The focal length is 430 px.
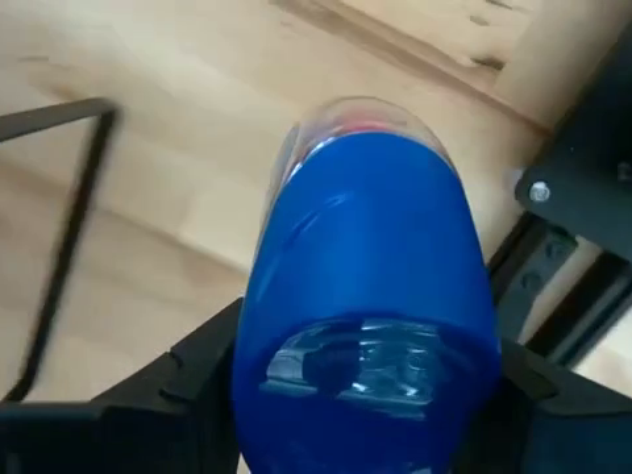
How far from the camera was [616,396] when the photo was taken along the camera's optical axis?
61 mm

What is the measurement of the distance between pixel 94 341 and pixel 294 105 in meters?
0.185

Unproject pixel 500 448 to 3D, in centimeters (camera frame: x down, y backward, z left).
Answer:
(3.4, -6.8, -2.9)

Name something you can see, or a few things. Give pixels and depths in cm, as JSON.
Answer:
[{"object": "blue bottle", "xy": [370, 282], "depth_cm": 5.5}]

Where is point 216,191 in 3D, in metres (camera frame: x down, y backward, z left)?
(-0.024, -0.223, 0.053)

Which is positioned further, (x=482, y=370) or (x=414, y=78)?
(x=414, y=78)

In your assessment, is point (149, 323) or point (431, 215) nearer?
point (431, 215)

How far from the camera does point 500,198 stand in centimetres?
23.0

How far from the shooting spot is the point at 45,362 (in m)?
0.260

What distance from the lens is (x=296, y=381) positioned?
0.061 m

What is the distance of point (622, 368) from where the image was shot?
0.895 feet

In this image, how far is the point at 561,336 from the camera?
0.767 feet

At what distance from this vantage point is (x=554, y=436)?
56 millimetres

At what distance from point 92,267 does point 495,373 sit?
23.0 cm

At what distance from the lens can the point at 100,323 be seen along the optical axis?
0.821 ft

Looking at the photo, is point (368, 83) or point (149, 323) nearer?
point (368, 83)

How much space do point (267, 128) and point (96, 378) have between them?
193mm

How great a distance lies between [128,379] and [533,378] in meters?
0.062
